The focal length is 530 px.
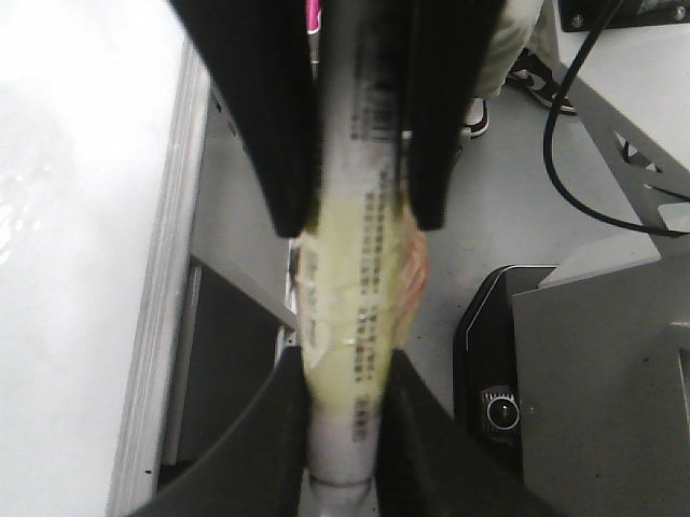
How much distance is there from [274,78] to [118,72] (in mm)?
244

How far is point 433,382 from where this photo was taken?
3.411 ft

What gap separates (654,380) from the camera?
1.681ft

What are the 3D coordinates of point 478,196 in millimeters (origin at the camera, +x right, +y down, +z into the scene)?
(291, -89, 1169)

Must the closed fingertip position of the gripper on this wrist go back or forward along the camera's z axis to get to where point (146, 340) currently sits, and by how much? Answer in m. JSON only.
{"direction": "forward", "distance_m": 0.145}

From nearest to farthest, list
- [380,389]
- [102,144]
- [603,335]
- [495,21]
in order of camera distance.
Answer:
[495,21]
[380,389]
[102,144]
[603,335]

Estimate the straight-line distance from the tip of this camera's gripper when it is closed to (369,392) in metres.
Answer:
0.02

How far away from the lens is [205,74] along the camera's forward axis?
1.051ft

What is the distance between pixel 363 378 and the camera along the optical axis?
0.10 m

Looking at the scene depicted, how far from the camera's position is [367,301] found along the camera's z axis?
0.304 feet

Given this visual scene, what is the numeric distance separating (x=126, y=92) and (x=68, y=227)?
0.08m

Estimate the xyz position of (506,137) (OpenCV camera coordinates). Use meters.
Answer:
(0.363, -0.226, 1.210)

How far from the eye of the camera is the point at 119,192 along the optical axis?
27.0 centimetres

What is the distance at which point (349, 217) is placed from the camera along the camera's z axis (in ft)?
0.29

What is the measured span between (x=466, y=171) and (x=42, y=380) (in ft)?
3.49

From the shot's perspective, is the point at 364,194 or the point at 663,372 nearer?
the point at 364,194

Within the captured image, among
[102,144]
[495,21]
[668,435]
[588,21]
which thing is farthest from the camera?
[668,435]

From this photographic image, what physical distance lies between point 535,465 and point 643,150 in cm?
52.1

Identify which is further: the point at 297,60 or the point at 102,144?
the point at 102,144

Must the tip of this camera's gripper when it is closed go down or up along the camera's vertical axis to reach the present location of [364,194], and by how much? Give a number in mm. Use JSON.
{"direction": "up", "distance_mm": 40}

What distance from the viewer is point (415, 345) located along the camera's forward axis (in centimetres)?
106.9

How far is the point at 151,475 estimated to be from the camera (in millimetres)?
245

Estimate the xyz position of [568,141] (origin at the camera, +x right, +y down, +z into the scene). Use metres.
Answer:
(0.493, -0.212, 1.185)

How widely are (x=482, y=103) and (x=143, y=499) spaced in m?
1.15

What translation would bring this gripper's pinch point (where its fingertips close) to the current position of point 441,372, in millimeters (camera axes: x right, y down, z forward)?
(188, 232, 928)

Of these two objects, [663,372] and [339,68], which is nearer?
[339,68]

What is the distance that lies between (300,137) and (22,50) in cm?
23.6
